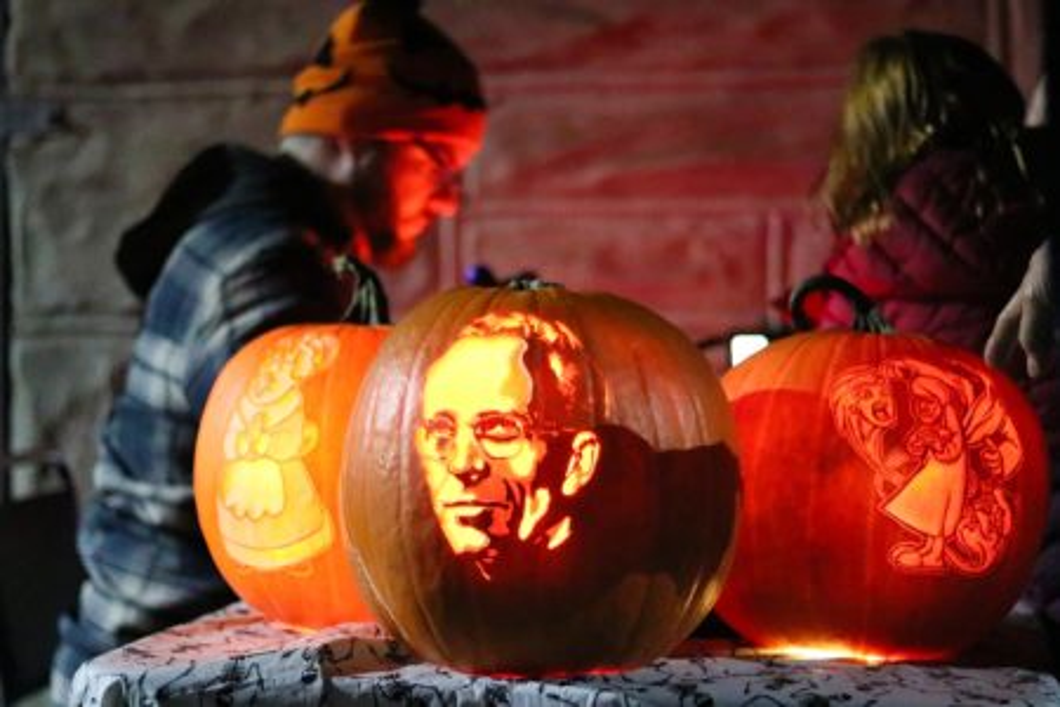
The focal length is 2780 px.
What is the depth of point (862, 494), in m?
2.192
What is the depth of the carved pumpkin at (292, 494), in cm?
232.8
